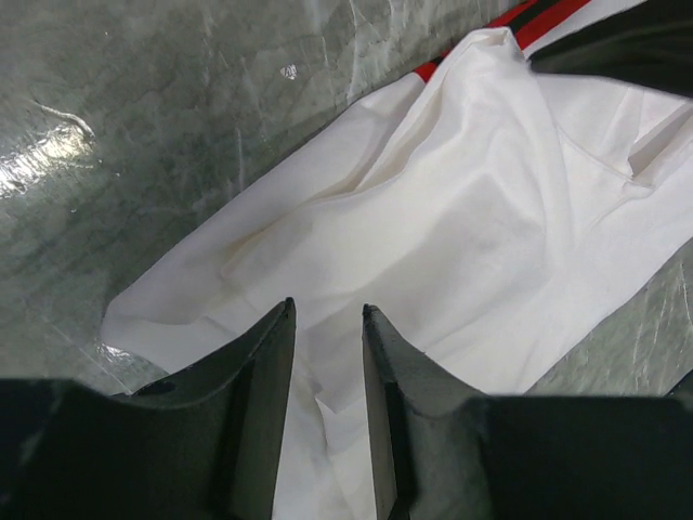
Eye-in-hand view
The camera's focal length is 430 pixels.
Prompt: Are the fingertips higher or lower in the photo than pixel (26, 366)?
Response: higher

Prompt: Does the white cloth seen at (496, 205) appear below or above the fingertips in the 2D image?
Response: above

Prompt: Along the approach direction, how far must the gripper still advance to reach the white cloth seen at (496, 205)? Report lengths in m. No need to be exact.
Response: 0.09 m

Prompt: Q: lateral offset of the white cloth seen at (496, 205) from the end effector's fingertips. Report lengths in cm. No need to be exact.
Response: right by 9 cm

